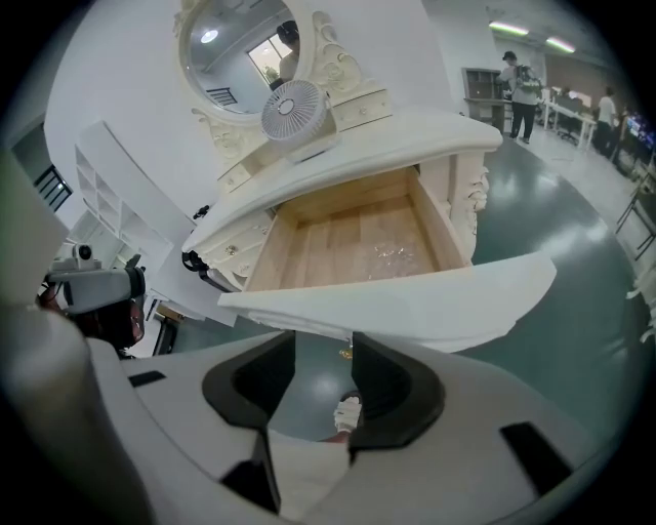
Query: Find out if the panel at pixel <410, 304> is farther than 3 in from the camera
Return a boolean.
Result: true
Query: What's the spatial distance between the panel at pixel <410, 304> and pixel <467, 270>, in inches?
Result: 2.2 in
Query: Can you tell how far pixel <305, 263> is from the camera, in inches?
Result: 13.0 in
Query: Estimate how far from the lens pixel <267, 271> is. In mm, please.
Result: 295 mm
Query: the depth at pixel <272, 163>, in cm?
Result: 54.4 cm
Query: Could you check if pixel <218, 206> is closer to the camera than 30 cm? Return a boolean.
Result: false
